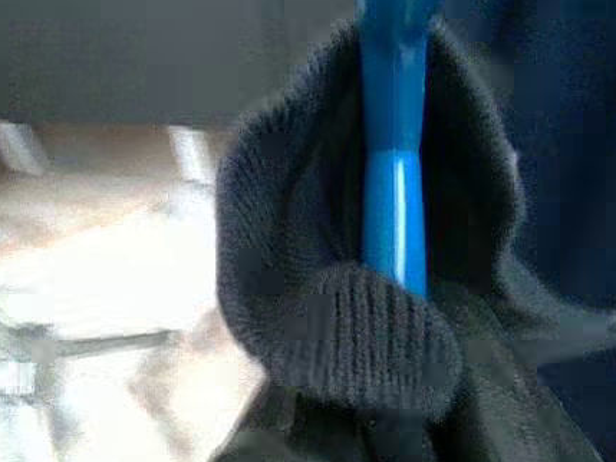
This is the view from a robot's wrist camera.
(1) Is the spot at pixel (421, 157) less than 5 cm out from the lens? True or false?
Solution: false
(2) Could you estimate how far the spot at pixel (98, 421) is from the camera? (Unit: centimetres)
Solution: about 84.2 cm
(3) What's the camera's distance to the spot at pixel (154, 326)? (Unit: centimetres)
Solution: about 94.5 cm
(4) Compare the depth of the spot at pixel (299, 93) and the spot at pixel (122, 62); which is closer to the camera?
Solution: the spot at pixel (299, 93)
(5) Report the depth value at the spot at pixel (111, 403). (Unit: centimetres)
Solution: about 85.9 cm
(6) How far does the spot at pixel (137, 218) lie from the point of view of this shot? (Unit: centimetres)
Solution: about 111.0 cm
